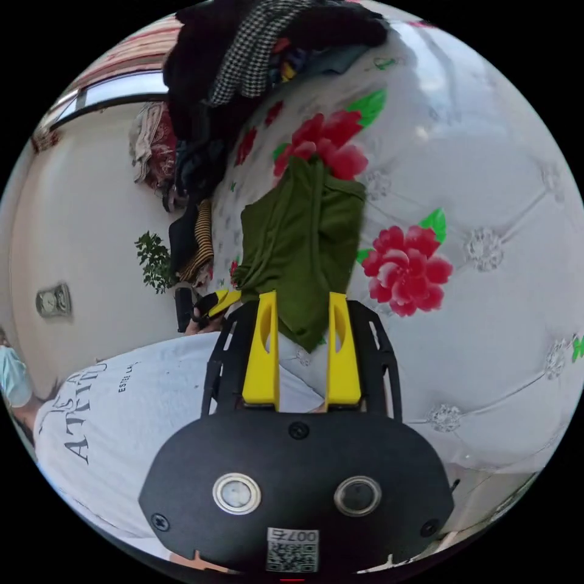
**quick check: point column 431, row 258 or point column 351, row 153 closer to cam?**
point column 431, row 258

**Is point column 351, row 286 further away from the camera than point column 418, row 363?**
Yes

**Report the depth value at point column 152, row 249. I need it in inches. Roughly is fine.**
45

